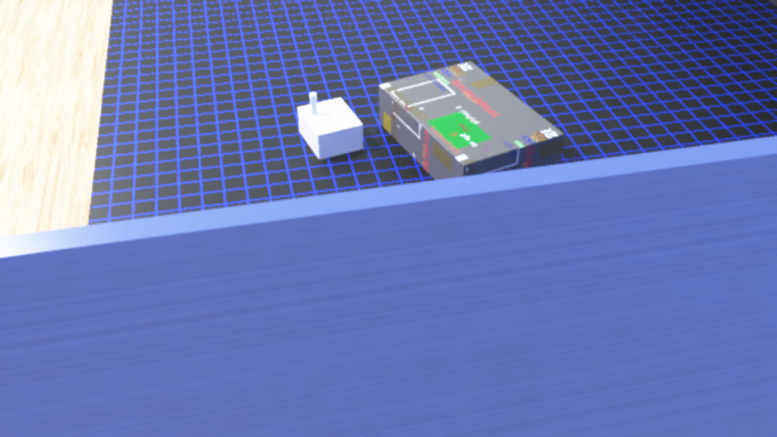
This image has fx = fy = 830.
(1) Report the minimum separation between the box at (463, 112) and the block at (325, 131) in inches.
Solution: 1.8
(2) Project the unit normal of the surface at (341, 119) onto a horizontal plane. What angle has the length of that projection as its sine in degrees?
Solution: 0
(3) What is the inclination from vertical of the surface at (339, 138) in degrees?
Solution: 0
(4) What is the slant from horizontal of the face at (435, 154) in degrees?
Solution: 90
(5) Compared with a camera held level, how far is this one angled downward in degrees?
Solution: 38
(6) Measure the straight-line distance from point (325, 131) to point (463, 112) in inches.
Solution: 7.0
